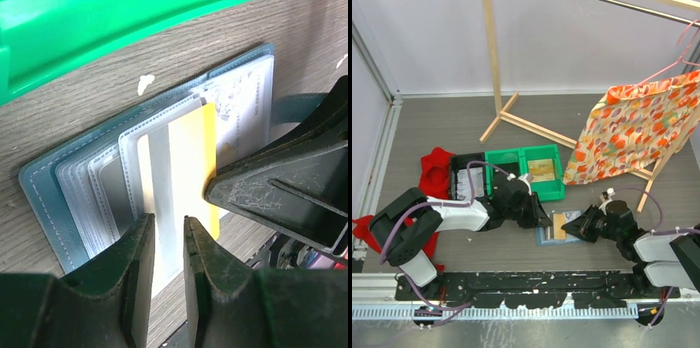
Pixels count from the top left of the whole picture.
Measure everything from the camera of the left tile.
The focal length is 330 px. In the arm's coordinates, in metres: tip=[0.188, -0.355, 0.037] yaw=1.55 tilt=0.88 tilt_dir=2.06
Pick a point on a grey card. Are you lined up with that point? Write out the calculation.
Grey card: at (111, 190)
Spot straight below the gripper: (147, 210)
Offset right in the picture ≈ -0.017 m
Offset up in the picture ≈ 0.017 m
Picture right, in the arm's axes = (cos(yaw), sin(yaw)) = (cos(1.55), sin(1.55)) = (0.021, 1.000)
Picture up, in the arm's axes = (-sin(yaw), cos(yaw)) = (-1.000, 0.021)
Move = offset right × picture right + offset up × picture up = -0.017 × (0.021, 1.000) + 0.017 × (-1.000, 0.021) = (-0.017, -0.017) m
Goal = tip + move = (0.188, -0.355) + (-0.017, -0.017) = (0.171, -0.372) m
Distance to move = √((-0.017)² + (-0.017)²) = 0.024 m
Lined up (within 0.02 m)? 0.024 ≥ 0.02, so no
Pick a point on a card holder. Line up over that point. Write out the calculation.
Card holder: at (42, 194)
Spot straight below the gripper: (147, 210)
Offset right in the picture ≈ -0.045 m
Offset up in the picture ≈ 0.024 m
Picture right, in the arm's axes = (cos(yaw), sin(yaw)) = (cos(1.55), sin(1.55)) = (0.021, 1.000)
Picture up, in the arm's axes = (-sin(yaw), cos(yaw)) = (-1.000, 0.021)
Move = offset right × picture right + offset up × picture up = -0.045 × (0.021, 1.000) + 0.024 × (-1.000, 0.021) = (-0.025, -0.044) m
Goal = tip + move = (0.188, -0.355) + (-0.025, -0.044) = (0.163, -0.399) m
Distance to move = √((-0.025)² + (-0.044)²) = 0.051 m
Lined up before moving (within 0.02 m)? 0.051 ≥ 0.02, so no
